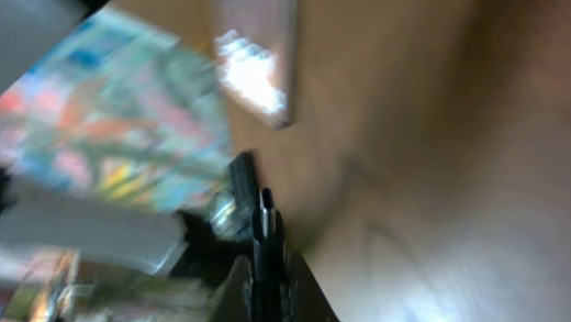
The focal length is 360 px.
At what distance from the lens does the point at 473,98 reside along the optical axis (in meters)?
0.377

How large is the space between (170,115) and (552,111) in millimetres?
926

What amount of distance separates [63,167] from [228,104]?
0.718 m

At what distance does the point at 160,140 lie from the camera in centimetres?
111.8

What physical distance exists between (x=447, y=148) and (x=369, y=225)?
0.409 ft

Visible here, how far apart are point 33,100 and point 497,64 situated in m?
1.027

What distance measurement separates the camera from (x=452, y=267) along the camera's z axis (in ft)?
1.165

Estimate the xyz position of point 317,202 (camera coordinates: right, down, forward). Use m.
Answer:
(0.045, 0.058, 0.509)

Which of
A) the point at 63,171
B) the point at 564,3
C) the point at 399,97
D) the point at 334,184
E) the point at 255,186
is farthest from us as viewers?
the point at 63,171

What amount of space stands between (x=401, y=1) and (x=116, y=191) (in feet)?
3.849

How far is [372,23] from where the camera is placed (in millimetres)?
506

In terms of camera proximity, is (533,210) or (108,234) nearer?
(533,210)

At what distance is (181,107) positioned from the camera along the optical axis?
102.4 cm

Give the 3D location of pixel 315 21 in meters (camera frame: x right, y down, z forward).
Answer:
(0.051, -0.238, 0.605)

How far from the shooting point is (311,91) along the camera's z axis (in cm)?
57.4

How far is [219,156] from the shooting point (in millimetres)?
1245

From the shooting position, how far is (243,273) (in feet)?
0.266

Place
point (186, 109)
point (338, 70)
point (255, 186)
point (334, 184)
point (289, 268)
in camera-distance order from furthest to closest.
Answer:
point (186, 109) > point (255, 186) > point (338, 70) > point (334, 184) > point (289, 268)

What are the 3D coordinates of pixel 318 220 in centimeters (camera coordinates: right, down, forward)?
(4.5, 8.1, 50.0)

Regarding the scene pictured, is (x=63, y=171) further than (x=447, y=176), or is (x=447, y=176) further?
(x=63, y=171)

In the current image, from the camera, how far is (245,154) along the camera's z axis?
64.7 cm

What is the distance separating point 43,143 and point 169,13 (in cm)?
58.9

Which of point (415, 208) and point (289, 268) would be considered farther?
point (415, 208)
